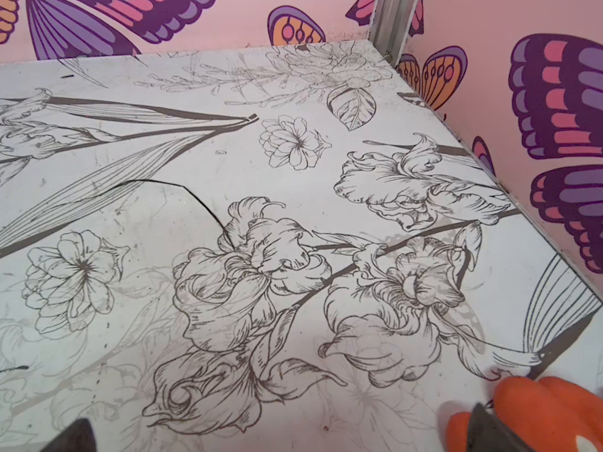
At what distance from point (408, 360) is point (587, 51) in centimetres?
24.7

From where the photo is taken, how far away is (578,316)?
229 mm

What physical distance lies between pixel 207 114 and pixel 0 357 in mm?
213

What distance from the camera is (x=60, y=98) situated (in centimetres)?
30.9

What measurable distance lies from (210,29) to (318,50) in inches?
4.75

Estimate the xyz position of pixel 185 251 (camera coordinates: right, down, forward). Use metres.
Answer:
(-0.071, 0.014, 0.225)

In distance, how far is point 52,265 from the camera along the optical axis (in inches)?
8.21

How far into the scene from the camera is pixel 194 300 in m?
0.206

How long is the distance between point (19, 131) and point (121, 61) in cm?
12.2

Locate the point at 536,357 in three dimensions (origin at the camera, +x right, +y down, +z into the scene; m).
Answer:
(0.124, 0.065, 0.209)

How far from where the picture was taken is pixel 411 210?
0.269m

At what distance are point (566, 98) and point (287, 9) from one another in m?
0.287

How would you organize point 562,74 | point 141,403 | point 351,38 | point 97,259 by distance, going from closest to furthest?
1. point 141,403
2. point 97,259
3. point 562,74
4. point 351,38

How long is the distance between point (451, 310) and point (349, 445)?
94mm

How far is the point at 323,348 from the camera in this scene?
7.76 inches

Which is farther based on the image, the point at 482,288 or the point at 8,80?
the point at 8,80

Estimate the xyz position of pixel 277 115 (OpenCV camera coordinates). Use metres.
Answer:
(-0.022, -0.089, 0.325)

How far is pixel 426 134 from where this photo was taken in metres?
0.330

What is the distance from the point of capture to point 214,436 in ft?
0.542

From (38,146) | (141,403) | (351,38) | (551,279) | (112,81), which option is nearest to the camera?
(141,403)

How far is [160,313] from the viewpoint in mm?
198

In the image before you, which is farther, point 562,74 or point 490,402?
point 562,74

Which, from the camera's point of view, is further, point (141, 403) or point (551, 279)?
point (551, 279)
